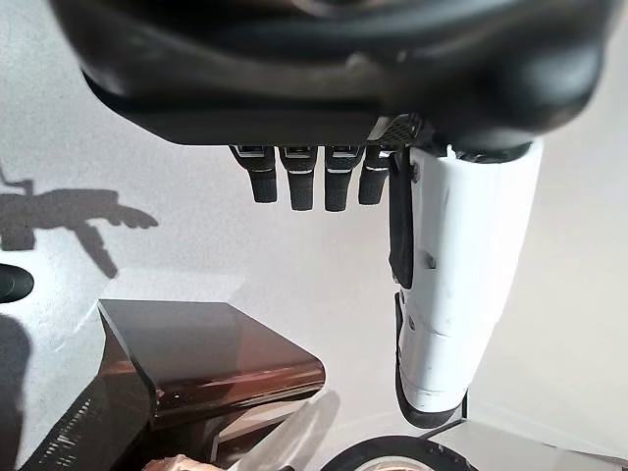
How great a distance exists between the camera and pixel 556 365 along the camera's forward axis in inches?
51.83

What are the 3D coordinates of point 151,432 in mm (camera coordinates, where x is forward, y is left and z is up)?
(336, 181, -215)

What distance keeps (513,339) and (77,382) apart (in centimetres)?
160.2

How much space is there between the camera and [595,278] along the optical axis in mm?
1216

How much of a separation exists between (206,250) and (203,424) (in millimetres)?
446

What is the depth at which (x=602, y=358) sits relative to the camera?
120.2 cm

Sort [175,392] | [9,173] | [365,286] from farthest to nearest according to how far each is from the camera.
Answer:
[365,286]
[9,173]
[175,392]

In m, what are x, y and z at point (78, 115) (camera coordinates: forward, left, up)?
(0.599, 0.465, 0.222)

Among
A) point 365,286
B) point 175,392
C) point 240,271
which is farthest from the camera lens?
point 365,286

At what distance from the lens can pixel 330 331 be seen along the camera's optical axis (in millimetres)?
1032

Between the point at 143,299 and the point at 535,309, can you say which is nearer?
the point at 143,299

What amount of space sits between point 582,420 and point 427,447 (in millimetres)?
1087

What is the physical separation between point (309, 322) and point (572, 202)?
3.818 feet

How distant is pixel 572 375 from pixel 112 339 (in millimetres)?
1619

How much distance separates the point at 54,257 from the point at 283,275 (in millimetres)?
514

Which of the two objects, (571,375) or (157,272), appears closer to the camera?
(157,272)

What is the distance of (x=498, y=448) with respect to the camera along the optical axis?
4.329 ft

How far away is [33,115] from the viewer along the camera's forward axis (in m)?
0.555

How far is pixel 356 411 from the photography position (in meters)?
1.094

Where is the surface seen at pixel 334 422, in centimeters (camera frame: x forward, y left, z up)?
(101.5, -4.0, -61.7)

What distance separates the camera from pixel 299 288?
0.954m

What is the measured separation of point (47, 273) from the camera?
55.3 centimetres

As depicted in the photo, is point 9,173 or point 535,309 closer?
point 9,173
